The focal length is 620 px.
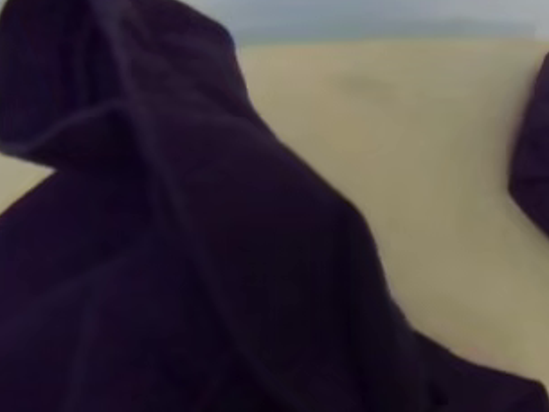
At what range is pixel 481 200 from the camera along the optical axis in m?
0.359

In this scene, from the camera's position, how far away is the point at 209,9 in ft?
1.311

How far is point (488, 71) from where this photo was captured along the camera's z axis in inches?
17.44

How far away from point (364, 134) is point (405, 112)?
41mm

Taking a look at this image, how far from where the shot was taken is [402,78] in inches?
15.95

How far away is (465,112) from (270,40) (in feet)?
0.497

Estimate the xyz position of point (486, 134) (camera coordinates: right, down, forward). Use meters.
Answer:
(0.141, -0.050, 0.398)

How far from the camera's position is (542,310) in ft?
1.057

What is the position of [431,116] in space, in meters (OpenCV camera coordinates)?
(0.100, -0.059, 0.391)

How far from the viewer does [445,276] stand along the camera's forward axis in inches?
12.52

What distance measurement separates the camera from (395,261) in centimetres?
31.3

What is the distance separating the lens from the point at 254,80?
1.198 feet

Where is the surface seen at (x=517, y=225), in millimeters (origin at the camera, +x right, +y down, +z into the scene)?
(146, 10, 355)

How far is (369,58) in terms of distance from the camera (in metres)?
0.407
